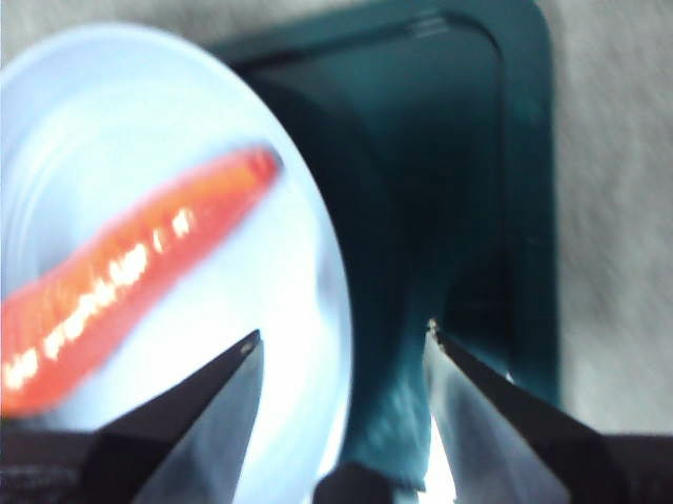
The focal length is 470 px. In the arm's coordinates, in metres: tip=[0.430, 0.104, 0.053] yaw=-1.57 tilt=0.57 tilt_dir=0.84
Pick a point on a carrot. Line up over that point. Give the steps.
Carrot: at (126, 306)
Where the gripper would land: (355, 360)
Error right in the image ≈ -0.087 m
Error up in the image ≈ 0.009 m
Image right, in the arm's axes = (cos(yaw), sin(yaw)) = (cos(-1.57), sin(-1.57)) = (0.001, -1.000)
Image up, in the arm's axes = (-sin(yaw), cos(yaw)) = (1.000, 0.001)
Move = error right × image right + error up × image up = -0.087 × (0.001, -1.000) + 0.009 × (1.000, 0.001) = (0.009, 0.087) m
New position = tip + move = (0.430, 0.104) + (0.009, 0.087) = (0.439, 0.191) m
Length of the move = √(0.009² + 0.087²) = 0.087 m
Lined up before the move (within 0.02 m)? 0.087 ≥ 0.02, so no
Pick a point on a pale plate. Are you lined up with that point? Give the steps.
Pale plate: at (283, 253)
Where the gripper would land: (355, 360)
Error right in the image ≈ -0.035 m
Error up in the image ≈ 0.028 m
Image right, in the arm's axes = (cos(yaw), sin(yaw)) = (cos(-1.57), sin(-1.57)) = (0.001, -1.000)
Image up, in the arm's axes = (-sin(yaw), cos(yaw)) = (1.000, 0.001)
Move = error right × image right + error up × image up = -0.035 × (0.001, -1.000) + 0.028 × (1.000, 0.001) = (0.028, 0.035) m
New position = tip + move = (0.430, 0.104) + (0.028, 0.035) = (0.458, 0.139) m
Length of the move = √(0.028² + 0.035²) = 0.045 m
Lined up (within 0.02 m)? 0.045 ≥ 0.02, so no
